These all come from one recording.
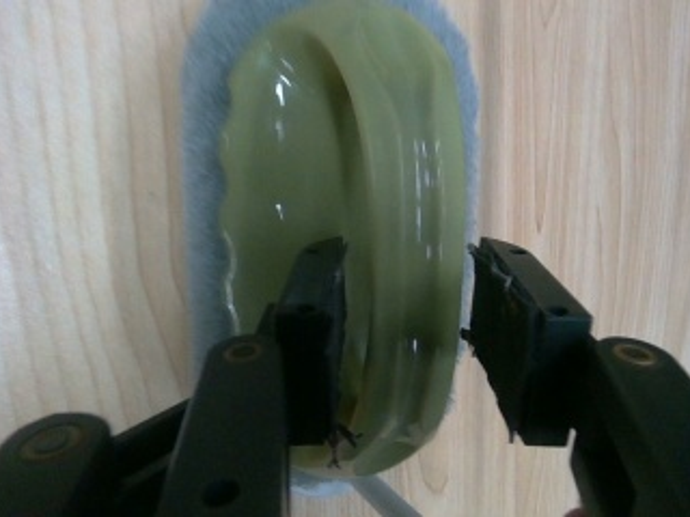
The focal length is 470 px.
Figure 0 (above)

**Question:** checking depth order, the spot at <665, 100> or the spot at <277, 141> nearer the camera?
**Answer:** The spot at <277, 141>

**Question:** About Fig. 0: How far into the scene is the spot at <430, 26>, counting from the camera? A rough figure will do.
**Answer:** Roughly 17 centimeters

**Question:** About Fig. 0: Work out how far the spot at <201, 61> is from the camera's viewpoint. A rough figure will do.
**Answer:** Roughly 14 centimeters

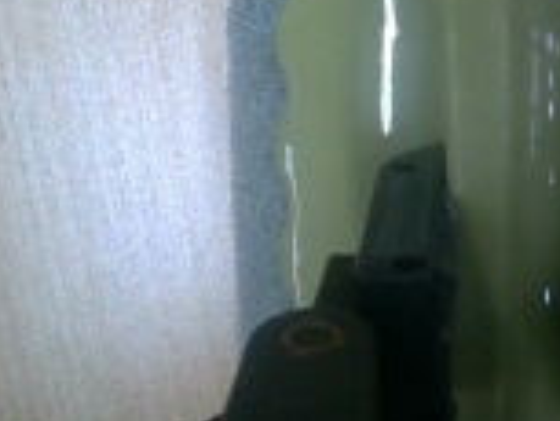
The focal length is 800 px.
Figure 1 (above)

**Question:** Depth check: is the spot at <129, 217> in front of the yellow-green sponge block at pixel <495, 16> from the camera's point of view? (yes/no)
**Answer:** No

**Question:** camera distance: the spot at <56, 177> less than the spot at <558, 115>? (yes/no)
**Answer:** No

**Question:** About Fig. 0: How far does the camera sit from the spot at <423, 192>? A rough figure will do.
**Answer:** Roughly 9 centimeters

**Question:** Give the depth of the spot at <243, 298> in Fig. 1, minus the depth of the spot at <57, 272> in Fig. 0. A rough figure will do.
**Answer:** 3 centimeters

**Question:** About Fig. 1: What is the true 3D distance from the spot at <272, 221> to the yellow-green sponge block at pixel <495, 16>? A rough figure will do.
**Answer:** Roughly 7 centimeters

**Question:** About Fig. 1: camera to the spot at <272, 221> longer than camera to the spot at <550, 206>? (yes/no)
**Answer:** Yes

